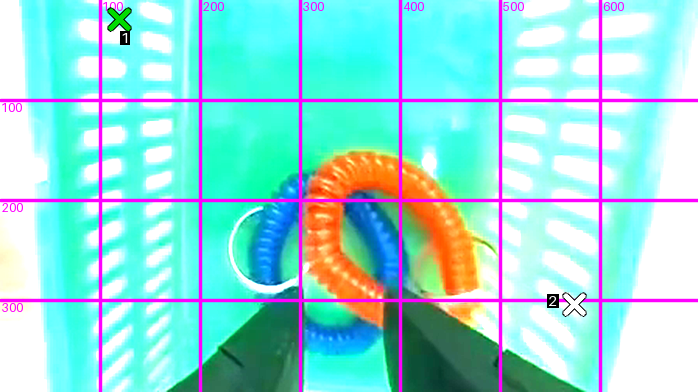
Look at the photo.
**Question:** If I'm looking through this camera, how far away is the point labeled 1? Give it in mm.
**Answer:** Looks like 106mm.

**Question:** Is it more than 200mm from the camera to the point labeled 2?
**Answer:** Nope

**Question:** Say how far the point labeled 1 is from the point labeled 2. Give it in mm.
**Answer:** Straight line: 115mm.

